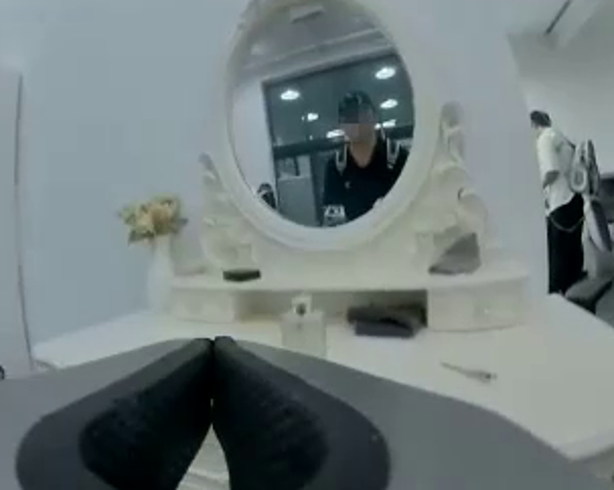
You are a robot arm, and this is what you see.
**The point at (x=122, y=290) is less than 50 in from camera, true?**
Yep.

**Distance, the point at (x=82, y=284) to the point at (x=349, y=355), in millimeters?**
1062

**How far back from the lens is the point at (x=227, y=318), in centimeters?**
68.3

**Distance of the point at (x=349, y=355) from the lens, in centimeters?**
50.7

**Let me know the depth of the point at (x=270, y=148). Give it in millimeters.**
763

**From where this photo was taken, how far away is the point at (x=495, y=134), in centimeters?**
63.3

